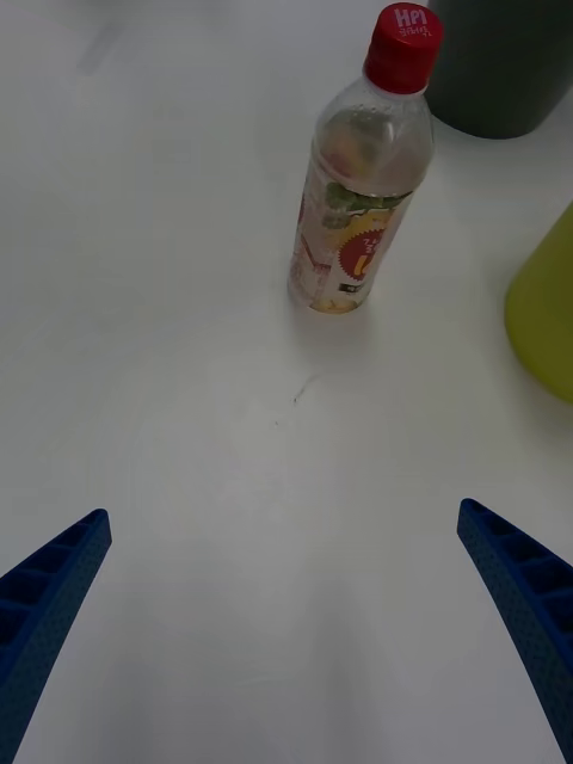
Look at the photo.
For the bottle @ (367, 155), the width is 6.2 cm.
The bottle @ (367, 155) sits 24.0 cm from the camera.
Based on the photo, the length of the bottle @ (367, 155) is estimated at 19.8 cm.
